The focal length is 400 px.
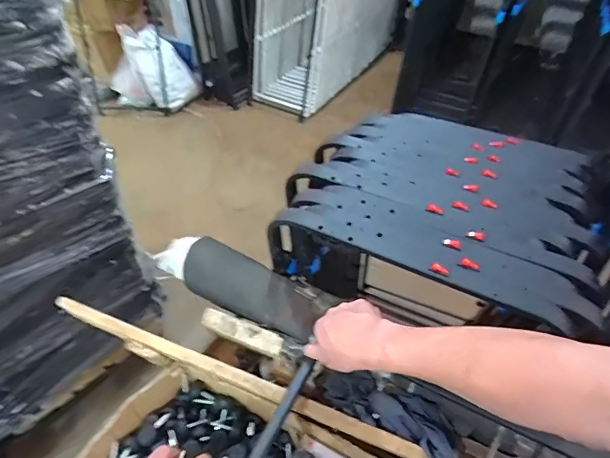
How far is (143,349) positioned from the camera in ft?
2.32

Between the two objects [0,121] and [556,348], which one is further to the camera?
[0,121]

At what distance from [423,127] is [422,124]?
0.060 feet

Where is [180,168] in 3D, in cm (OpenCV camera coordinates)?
(-79.1, -38.5, 258.1)

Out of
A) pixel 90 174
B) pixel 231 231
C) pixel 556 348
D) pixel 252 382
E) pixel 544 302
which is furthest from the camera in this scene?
pixel 231 231

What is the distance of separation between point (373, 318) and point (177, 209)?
2275 mm

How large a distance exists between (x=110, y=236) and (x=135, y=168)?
5.099 ft

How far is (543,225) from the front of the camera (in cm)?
64.7

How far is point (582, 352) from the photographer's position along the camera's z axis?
35.6 cm

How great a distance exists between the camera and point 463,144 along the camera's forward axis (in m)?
0.83

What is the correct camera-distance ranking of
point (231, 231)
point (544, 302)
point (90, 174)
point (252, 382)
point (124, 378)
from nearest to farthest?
1. point (544, 302)
2. point (252, 382)
3. point (90, 174)
4. point (124, 378)
5. point (231, 231)

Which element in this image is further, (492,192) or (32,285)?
(32,285)

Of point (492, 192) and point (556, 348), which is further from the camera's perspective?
point (492, 192)

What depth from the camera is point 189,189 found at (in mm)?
2590

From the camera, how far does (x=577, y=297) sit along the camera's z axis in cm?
53.9

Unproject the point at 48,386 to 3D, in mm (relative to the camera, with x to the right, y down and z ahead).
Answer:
(-792, 486, 1247)

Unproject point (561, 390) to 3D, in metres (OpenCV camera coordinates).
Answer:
(0.223, 0.140, 0.352)

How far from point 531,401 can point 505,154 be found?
1.863ft

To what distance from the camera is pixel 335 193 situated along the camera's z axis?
688 millimetres

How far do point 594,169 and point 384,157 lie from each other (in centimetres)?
44.6

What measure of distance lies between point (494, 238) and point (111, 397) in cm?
145.3

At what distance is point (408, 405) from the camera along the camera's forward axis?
2.052ft

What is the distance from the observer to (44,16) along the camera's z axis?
0.84 metres
